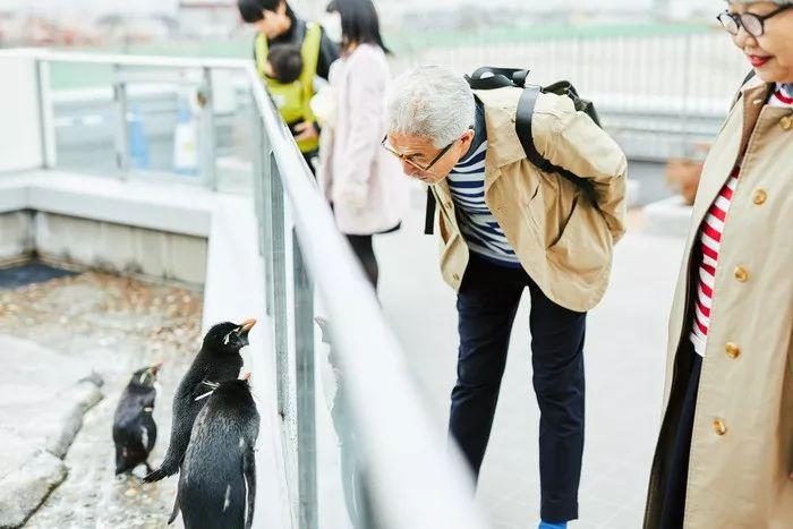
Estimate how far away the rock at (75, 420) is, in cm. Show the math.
Opposite edges: (97, 374), (48, 451)
Actual size ≈ 44.0 cm
Size in pixels = √((97 - 48)² + (451 - 374)²) = 91 px
Focal length ≈ 1040 px
Depth = focal length · actual size / size in pixels = 1040 · 44.0 / 91 = 502.9 cm
